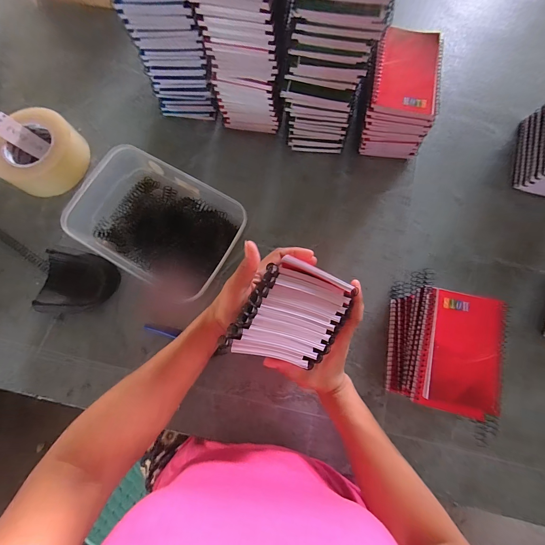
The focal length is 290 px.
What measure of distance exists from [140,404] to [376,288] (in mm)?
339

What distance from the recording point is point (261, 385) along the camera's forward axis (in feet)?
1.342

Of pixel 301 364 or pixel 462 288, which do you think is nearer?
pixel 301 364

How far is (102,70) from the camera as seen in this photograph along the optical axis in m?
0.540

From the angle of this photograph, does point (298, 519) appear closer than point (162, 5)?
Yes

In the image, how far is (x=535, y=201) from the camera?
1.457ft

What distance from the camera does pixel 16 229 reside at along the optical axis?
0.459 meters

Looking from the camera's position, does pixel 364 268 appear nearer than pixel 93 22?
Yes

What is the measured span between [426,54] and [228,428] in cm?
58.7

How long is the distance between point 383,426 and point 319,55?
1.579 feet

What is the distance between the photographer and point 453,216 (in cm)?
44.2

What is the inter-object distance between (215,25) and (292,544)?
0.505 meters

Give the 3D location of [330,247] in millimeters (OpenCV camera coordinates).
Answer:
(91, -39, 453)

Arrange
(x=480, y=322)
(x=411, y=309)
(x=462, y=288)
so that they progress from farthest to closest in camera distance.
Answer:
(x=462, y=288) → (x=411, y=309) → (x=480, y=322)

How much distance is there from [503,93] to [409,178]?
27.8cm

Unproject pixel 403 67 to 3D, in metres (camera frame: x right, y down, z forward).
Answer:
(0.177, -0.278, 0.387)

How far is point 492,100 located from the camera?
0.521 meters

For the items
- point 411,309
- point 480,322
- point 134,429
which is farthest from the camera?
point 411,309

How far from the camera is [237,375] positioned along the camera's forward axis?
0.414 metres

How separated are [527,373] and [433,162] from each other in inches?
13.54

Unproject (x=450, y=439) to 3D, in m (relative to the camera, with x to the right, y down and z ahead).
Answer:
(0.241, 0.225, 0.387)

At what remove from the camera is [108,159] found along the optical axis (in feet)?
1.382

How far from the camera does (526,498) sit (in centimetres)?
37.4
